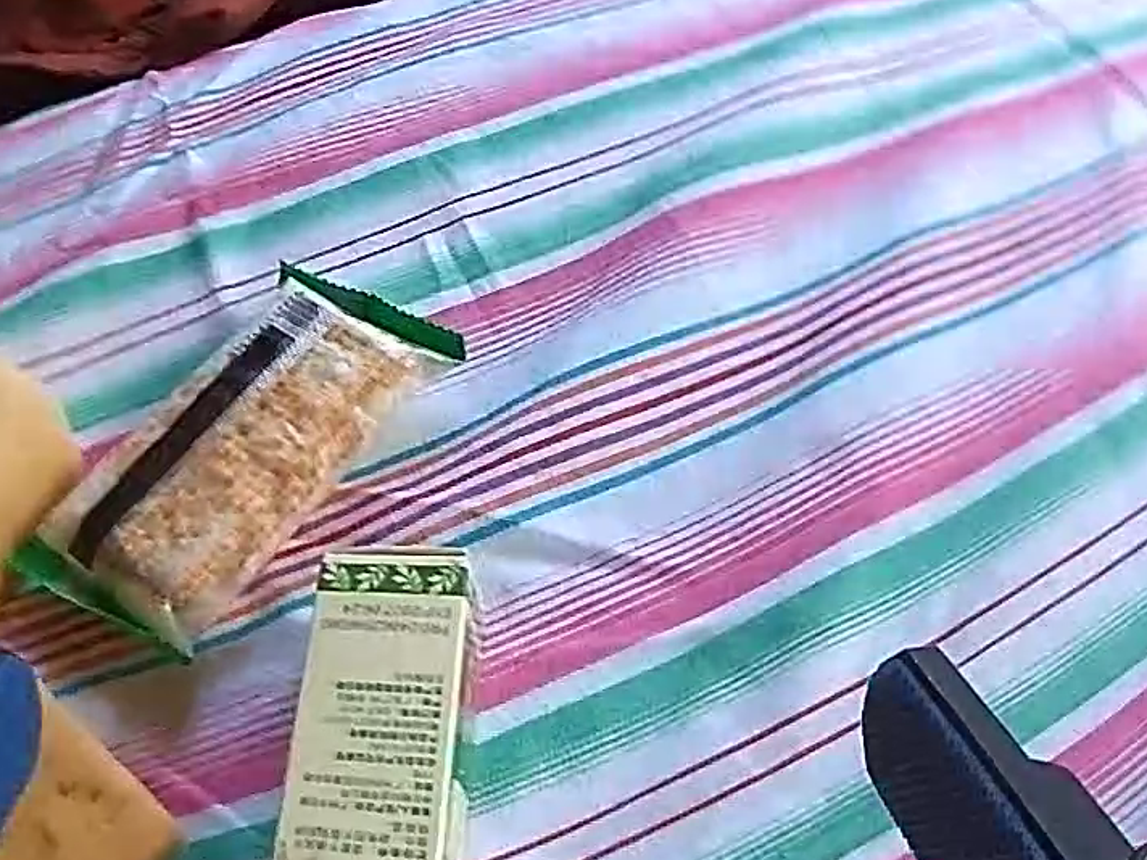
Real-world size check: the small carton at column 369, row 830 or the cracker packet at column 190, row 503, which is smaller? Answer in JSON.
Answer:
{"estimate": "small carton"}
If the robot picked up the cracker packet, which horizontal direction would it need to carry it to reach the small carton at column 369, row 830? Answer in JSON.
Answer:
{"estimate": "right"}
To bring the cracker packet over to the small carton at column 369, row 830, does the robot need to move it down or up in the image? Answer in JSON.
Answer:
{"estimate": "down"}
